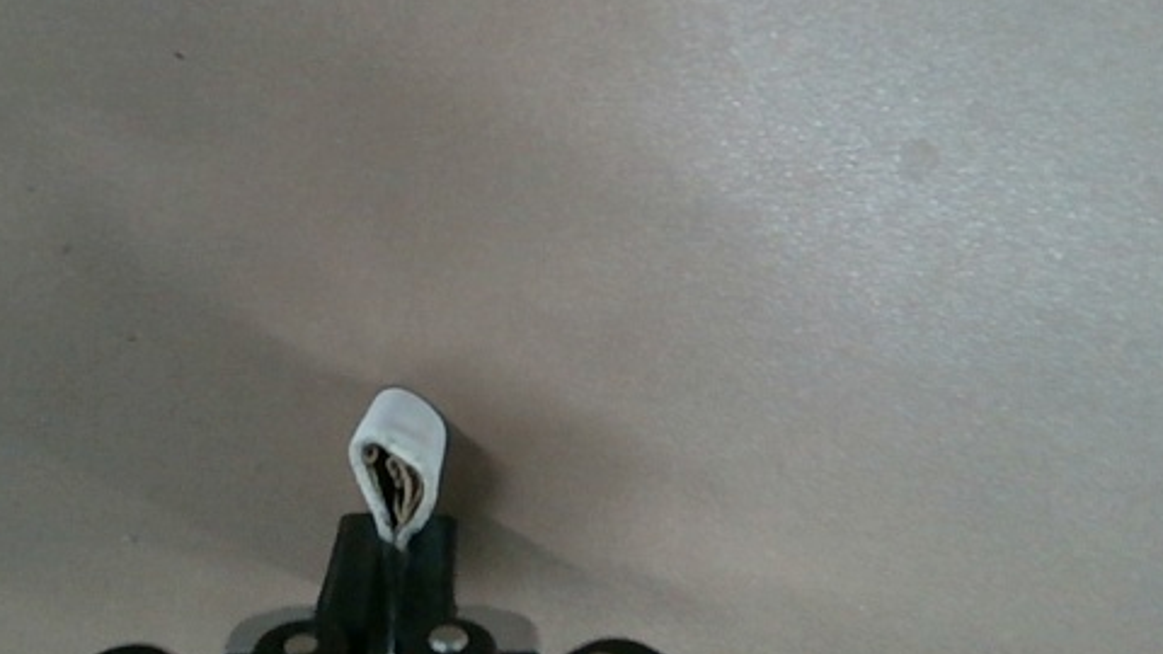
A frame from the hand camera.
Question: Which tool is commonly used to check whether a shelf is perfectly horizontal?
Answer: A spirit level

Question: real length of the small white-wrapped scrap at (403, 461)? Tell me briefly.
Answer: It comes to about 0.024 meters.

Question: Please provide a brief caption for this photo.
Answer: Black gripper pinching a folded white scrap

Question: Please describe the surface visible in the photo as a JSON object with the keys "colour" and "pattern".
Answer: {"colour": "greyish beige", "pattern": "plain"}

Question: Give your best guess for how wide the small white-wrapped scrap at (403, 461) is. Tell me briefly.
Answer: I'd estimate 0.015 meters.

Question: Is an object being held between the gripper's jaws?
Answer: Yes, the jaws are closed on a small object.

